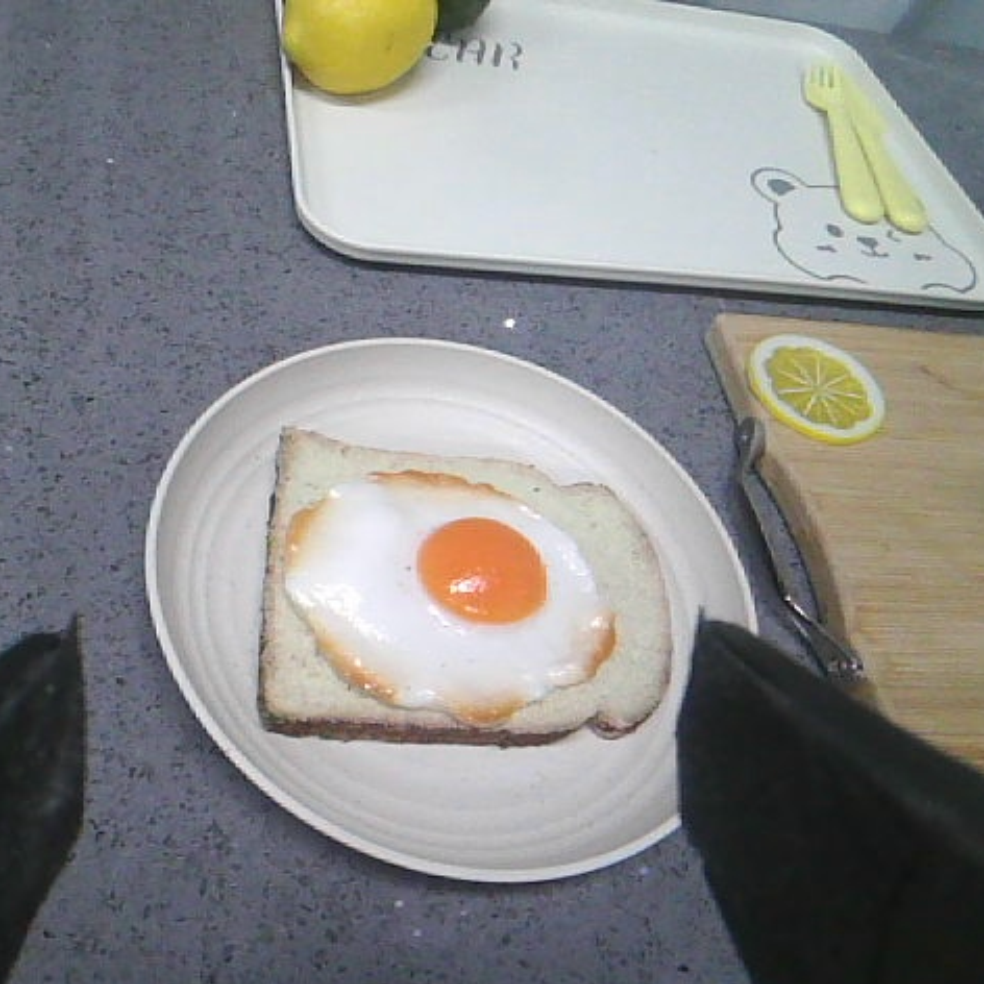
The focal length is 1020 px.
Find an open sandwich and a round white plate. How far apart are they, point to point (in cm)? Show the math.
Open sandwich: pixel (461, 595), depth ≈ 31.6 cm
Round white plate: pixel (213, 566), depth ≈ 32.8 cm
Offset across the image ≈ 7.9 cm
Depth offset = 32.8 - 31.6 = 1.2 cm
Distance = √(offset across the image² + depth offset²) = √(7.9² + 1.2²) = 8.0 cm
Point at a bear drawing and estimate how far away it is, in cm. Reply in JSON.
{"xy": [862, 232], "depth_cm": 53.8}
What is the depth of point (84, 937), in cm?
25.9
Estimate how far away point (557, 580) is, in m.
0.33
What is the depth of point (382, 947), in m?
0.27
